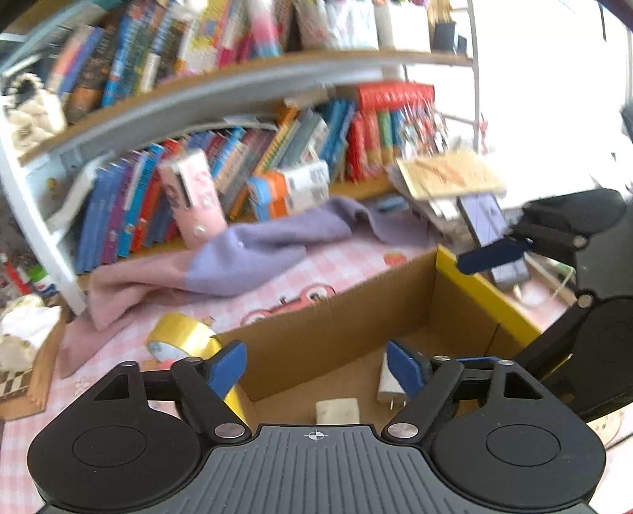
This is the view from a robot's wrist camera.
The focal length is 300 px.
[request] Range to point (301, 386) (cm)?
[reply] 31.4
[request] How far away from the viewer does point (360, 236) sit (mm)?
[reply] 534
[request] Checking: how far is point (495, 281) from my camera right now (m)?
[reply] 0.369
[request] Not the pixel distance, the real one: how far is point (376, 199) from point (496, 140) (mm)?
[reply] 656
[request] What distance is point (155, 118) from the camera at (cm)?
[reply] 52.7
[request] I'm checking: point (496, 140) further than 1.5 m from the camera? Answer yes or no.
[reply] no
